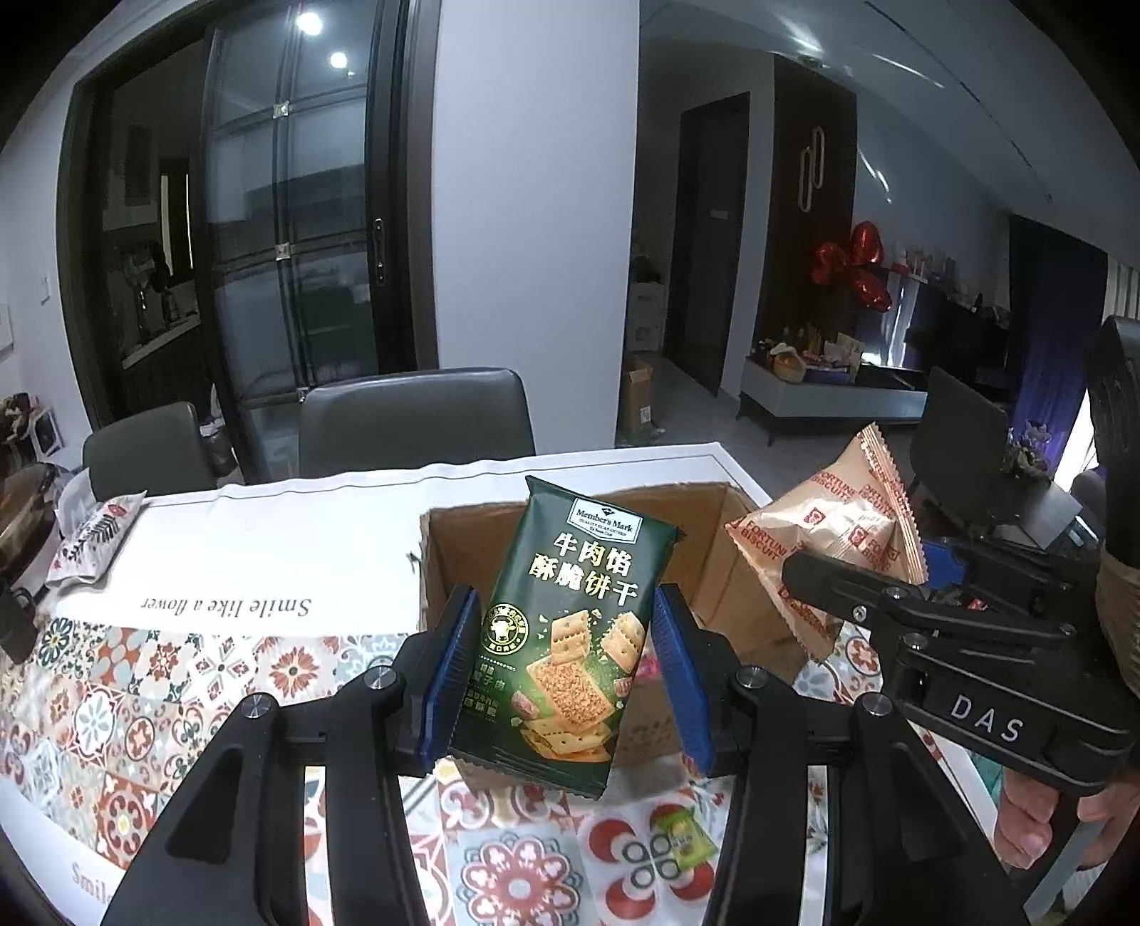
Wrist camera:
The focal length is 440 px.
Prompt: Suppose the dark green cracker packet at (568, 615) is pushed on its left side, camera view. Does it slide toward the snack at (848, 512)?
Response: Yes.

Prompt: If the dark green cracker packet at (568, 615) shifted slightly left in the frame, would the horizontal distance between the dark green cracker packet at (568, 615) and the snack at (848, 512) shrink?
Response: No.

